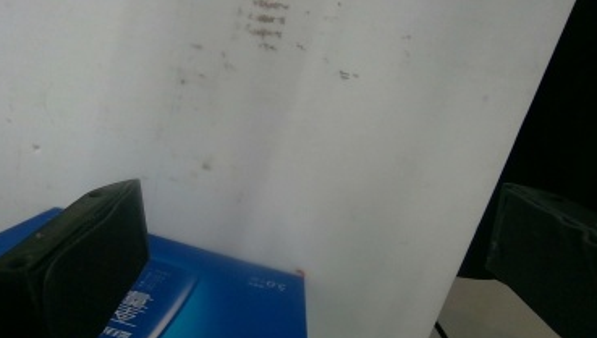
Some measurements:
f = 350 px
* **the blue box located at x=206, y=312 distance from lens (inches):** 9.6
* **less depth (the surface at x=518, y=21 vs the surface at x=183, y=316):** surface at x=183, y=316
* **range to the surface at x=266, y=91 (inches):** 11.8
* **camera depth of the surface at x=353, y=16 (inches):** 11.4
